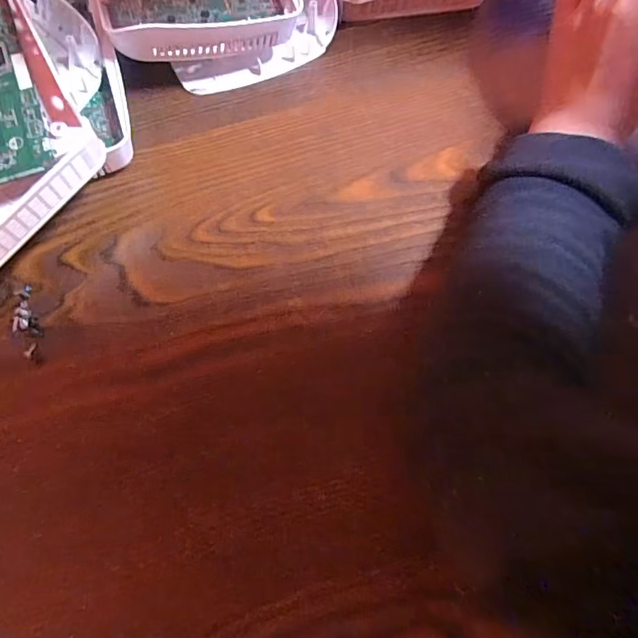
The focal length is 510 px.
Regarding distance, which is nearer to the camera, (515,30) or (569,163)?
(569,163)

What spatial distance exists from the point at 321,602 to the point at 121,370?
0.152 m

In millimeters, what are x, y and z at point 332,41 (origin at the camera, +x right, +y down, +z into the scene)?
(9, -209, 358)

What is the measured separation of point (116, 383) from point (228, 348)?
0.065 m

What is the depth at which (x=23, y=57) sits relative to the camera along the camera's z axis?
248 millimetres

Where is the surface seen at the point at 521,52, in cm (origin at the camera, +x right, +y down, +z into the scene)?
(14.8, -20.1, 37.6)

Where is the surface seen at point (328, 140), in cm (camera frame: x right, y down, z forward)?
(0.5, -12.5, 34.0)

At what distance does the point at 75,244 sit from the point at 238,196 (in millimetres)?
109

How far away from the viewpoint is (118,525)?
0.265m

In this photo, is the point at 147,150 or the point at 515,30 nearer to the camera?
the point at 147,150

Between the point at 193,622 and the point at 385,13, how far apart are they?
1.338 feet

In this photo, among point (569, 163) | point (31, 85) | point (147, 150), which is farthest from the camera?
point (147, 150)

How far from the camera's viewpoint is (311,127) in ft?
1.122

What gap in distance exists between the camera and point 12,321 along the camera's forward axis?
281 mm

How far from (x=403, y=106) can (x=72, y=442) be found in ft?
0.990

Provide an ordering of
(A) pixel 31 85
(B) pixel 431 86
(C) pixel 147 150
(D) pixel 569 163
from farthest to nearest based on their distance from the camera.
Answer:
(B) pixel 431 86
(C) pixel 147 150
(D) pixel 569 163
(A) pixel 31 85

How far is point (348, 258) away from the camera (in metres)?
0.317

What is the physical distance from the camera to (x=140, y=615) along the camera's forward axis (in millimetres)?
256

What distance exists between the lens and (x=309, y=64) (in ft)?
1.161

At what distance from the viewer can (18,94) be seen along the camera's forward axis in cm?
24.3

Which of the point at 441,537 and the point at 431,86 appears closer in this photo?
the point at 441,537

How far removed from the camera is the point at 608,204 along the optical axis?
0.285m

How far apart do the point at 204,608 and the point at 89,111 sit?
0.299 metres
